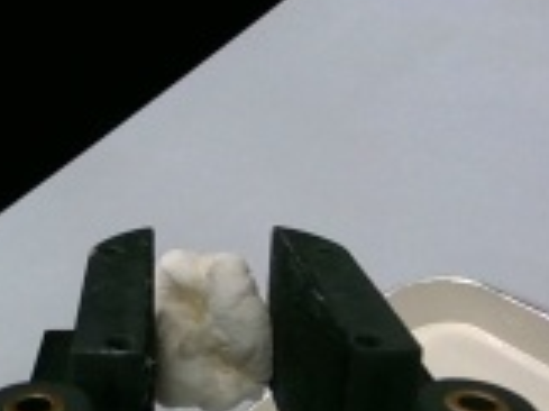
Seen from the camera, the surface at [362, 321] lies at a depth of 0.079 m.
In camera coordinates, the surface at [533, 325] has a depth of 0.259 m.
The surface at [42, 237] lies at roughly 0.484 m from the camera.
The z-distance from the camera to the surface at [72, 224] is 0.480 m.
